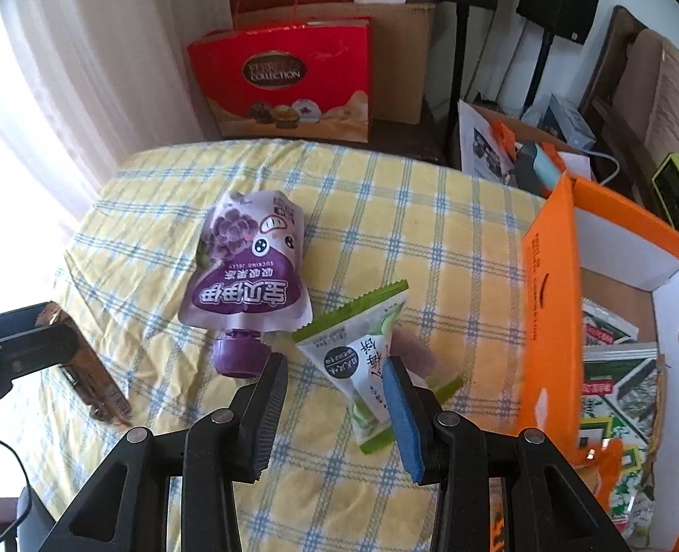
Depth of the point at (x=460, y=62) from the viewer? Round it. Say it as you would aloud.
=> fifty-three centimetres
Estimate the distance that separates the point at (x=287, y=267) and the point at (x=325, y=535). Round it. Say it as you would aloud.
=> fifteen centimetres
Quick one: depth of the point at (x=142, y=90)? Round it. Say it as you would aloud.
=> twenty-nine centimetres
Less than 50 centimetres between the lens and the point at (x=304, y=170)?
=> yes
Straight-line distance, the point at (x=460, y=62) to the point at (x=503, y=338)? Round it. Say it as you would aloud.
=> sixty-nine centimetres
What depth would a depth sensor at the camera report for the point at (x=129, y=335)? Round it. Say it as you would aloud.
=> seventeen centimetres
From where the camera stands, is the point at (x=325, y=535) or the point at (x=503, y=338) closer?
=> the point at (x=325, y=535)
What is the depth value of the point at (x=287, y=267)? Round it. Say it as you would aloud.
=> seventeen centimetres
